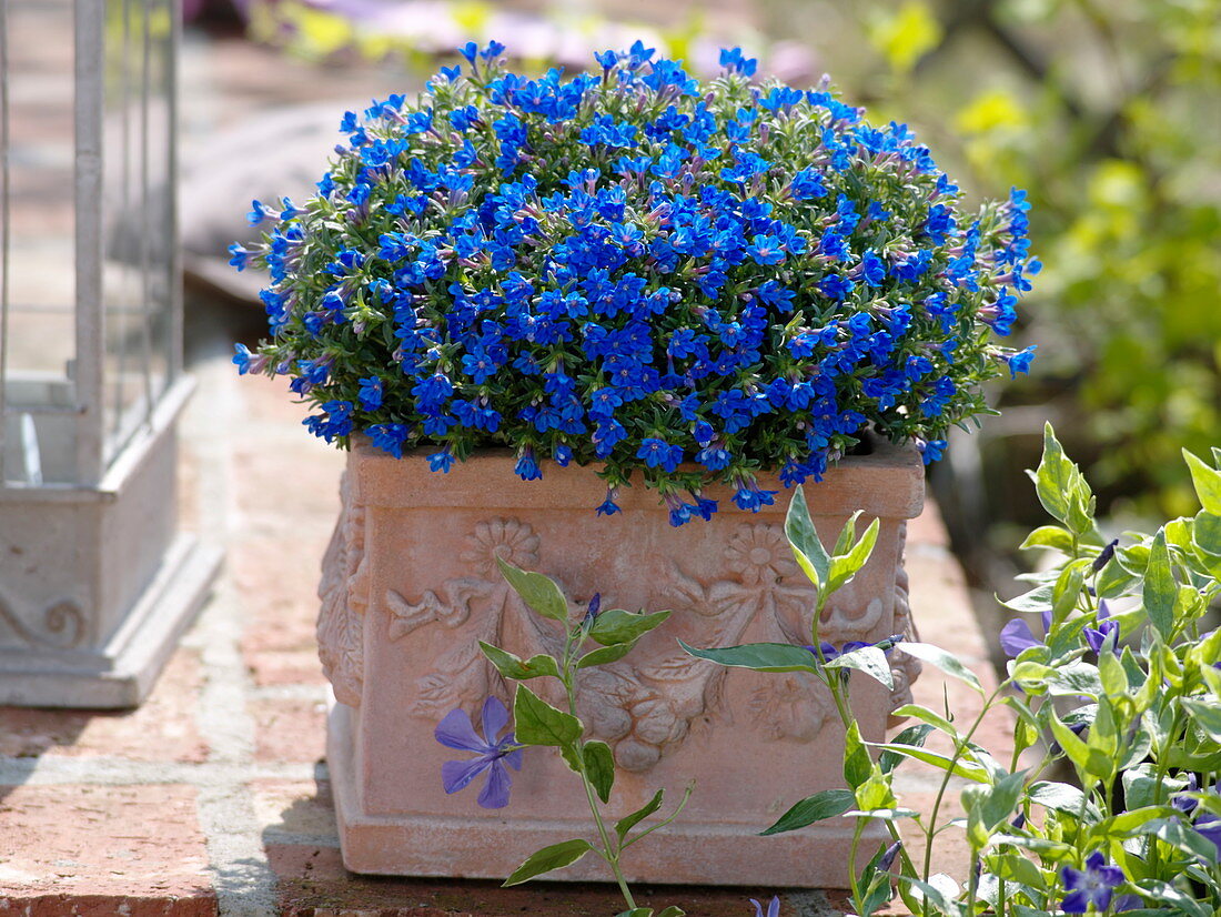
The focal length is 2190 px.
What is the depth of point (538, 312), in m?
0.847
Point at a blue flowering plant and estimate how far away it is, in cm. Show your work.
Location: (634, 280)
Opposite edges: (236, 261), (1018, 292)
Apparent size = √((1018 − 236)² + (292 − 261)²) = 783 px
Real size ≈ 31.4 cm
Depth = focal length × real size ÷ apparent size = 2190 × 31.4 ÷ 783 = 87.8 cm
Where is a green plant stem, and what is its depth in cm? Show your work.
Location: (846, 722)
Opposite edges: (819, 587), (912, 873)
Apparent size = √((912 − 819)² + (873 − 587)²) = 301 px
Real size ≈ 11.4 cm
Depth = focal length × real size ÷ apparent size = 2190 × 11.4 ÷ 301 = 82.9 cm
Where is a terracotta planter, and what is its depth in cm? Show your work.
Location: (632, 702)
Opposite edges: (324, 658), (915, 673)
Apparent size = √((915 − 324)² + (673 − 658)²) = 591 px
Real size ≈ 24.8 cm
Depth = focal length × real size ÷ apparent size = 2190 × 24.8 ÷ 591 = 91.9 cm
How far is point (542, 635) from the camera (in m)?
0.911
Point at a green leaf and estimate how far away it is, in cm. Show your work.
Location: (759, 657)
Opposite edges: (679, 643), (816, 659)
Apparent size = √((816 − 679)² + (659 − 643)²) = 138 px
Real size ≈ 5.2 cm
Depth = focal length × real size ÷ apparent size = 2190 × 5.2 ÷ 138 = 82.5 cm
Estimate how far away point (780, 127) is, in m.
0.933
